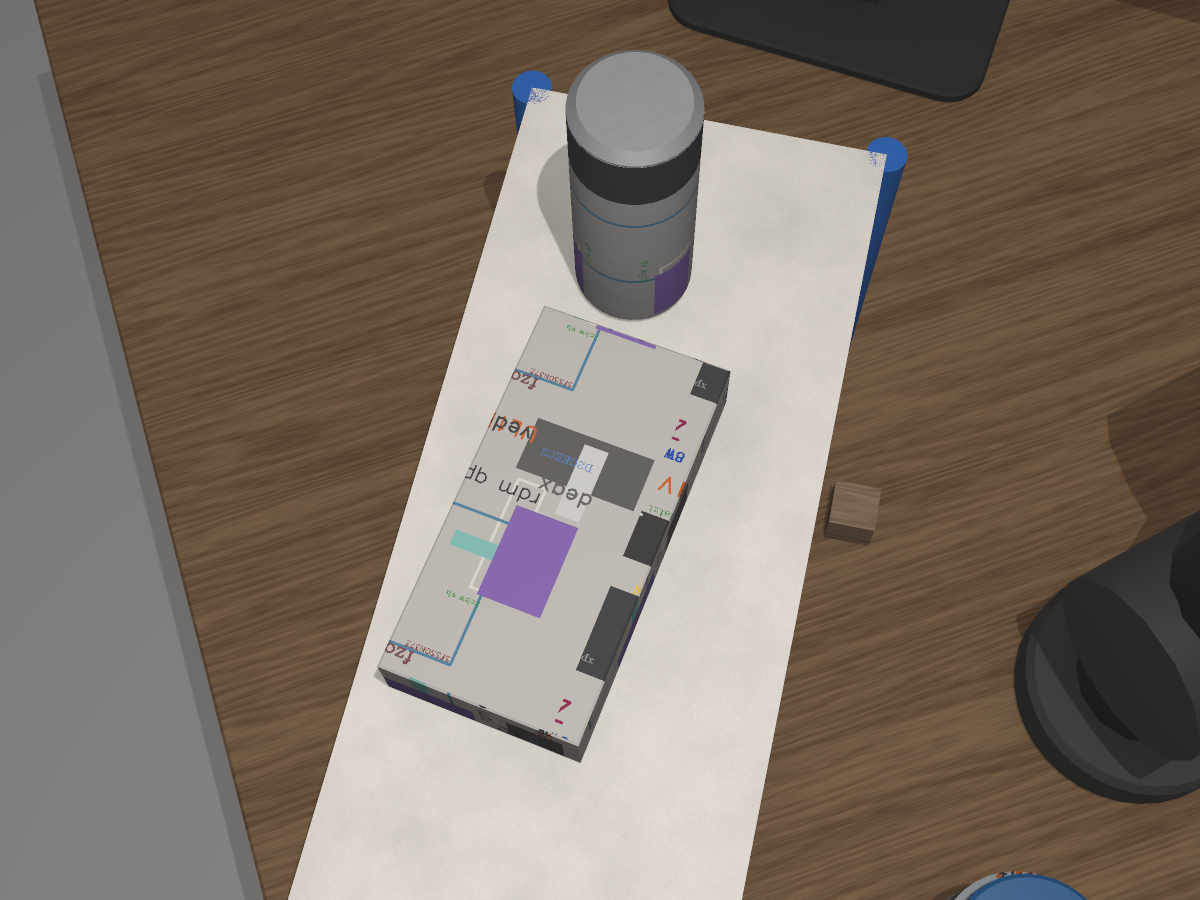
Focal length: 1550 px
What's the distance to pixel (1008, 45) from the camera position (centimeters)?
104.4 cm

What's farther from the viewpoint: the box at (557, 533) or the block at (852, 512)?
The block

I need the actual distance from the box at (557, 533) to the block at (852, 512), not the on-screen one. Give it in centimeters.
30.9 cm

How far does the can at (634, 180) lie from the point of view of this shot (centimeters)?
59.2 cm

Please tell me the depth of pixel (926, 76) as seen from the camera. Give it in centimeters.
102.3 cm

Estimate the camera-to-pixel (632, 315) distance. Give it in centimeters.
69.5 cm

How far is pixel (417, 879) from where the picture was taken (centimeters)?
61.2 cm

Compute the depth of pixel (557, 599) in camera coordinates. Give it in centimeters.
61.8 cm

